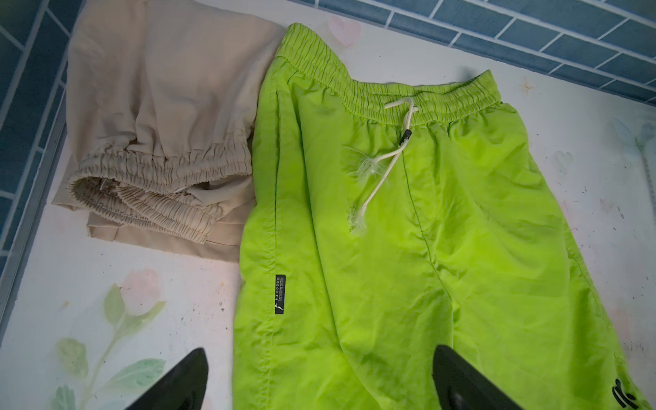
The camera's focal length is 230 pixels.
Which is closer to the camera if you compare pixel [371, 152] and pixel [340, 349]?
Pixel [340, 349].
please estimate depth for pixel [226, 89]
Use mm. No need to be exact.
274 mm.
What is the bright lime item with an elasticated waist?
A pair of shorts
What's the depth to pixel [180, 161], in mm? No need to be exact.
244 mm.
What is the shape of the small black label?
A narrow rectangle
Is pixel [425, 55] at a shallower depth than the black side label at [280, 295]?
No.
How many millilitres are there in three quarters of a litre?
There are 750 millilitres in three quarters of a litre.
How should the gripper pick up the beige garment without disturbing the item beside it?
It should pinch a fold of the fabric on the side away from the neighbouring item and lift slowly.
